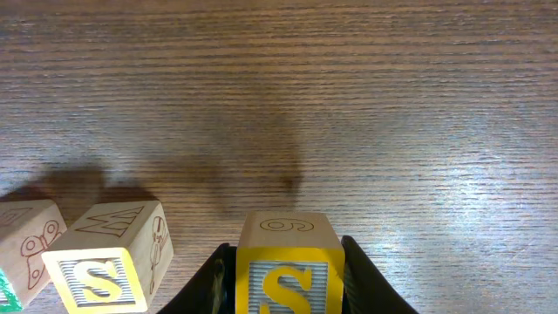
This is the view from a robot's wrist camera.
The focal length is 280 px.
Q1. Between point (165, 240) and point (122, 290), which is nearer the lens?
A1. Point (122, 290).

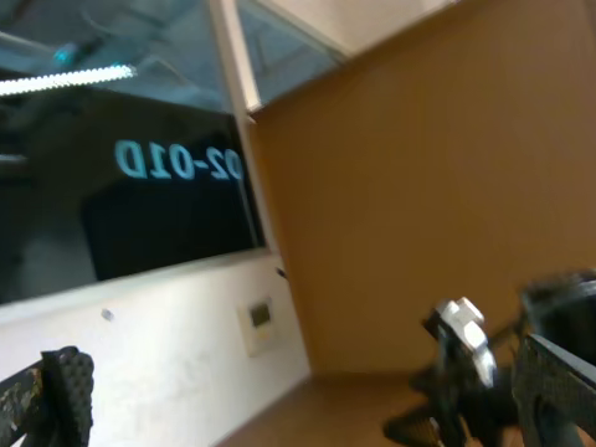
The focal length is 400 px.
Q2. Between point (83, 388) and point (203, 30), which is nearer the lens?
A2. Point (83, 388).

